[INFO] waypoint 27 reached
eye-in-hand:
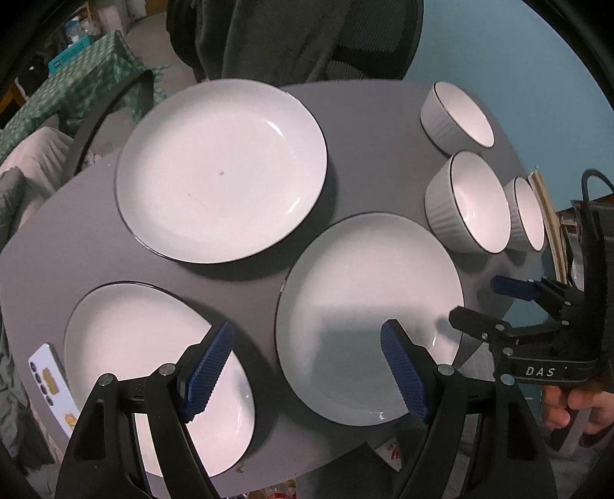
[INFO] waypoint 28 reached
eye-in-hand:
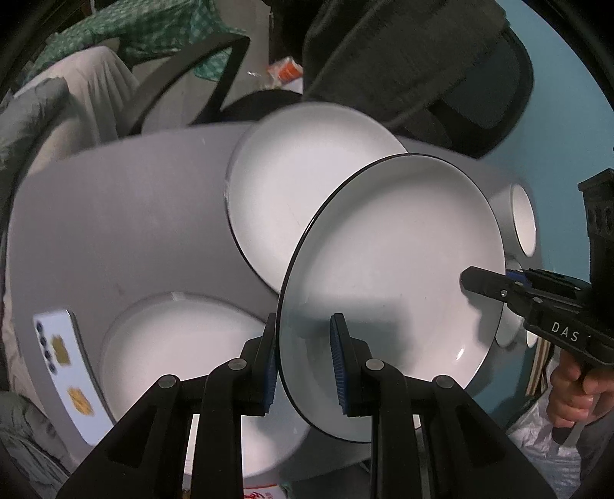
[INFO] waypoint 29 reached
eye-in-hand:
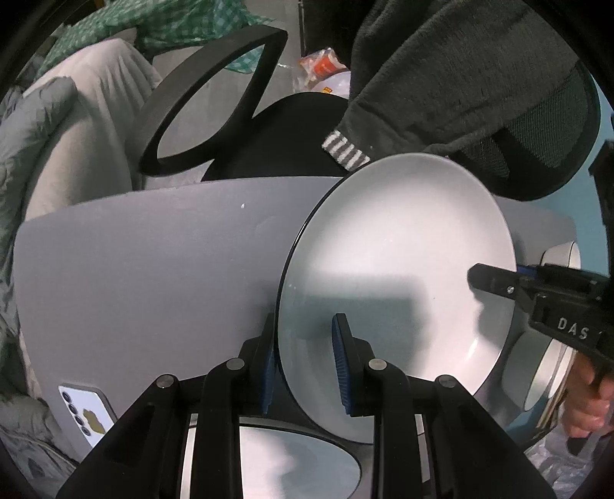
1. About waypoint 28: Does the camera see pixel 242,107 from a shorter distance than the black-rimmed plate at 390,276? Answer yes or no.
No.
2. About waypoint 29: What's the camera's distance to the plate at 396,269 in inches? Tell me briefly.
Estimated at 5.0 in.
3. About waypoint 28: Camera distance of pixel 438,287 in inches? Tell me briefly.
Close to 5.6 in.
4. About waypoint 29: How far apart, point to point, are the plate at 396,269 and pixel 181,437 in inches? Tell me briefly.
Approximately 5.0 in.
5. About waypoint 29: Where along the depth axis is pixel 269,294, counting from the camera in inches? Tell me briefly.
Depth: 5.5 in.
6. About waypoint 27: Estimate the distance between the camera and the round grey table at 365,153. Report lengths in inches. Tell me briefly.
Around 7.7 in.
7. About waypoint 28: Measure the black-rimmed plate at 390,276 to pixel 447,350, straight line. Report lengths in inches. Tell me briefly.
Close to 3.2 in.
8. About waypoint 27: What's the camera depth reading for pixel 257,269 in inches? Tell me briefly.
6.4 in.
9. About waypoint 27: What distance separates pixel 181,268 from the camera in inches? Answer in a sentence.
I'd estimate 6.0 in.
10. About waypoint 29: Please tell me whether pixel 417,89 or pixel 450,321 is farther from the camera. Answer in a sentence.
It would be pixel 417,89.
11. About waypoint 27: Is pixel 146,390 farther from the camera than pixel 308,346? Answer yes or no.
No.
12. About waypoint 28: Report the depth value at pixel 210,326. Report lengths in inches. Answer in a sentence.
It's 5.9 in away.
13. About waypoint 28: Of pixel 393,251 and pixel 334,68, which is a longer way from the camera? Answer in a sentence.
Pixel 334,68 lies farther out.
